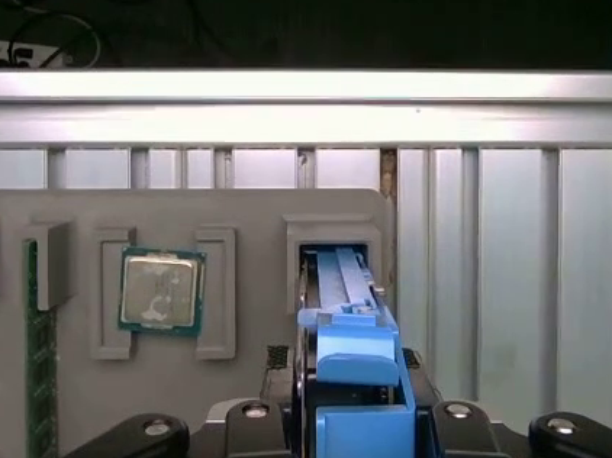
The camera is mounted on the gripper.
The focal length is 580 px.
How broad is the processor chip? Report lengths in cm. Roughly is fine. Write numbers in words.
Three centimetres.
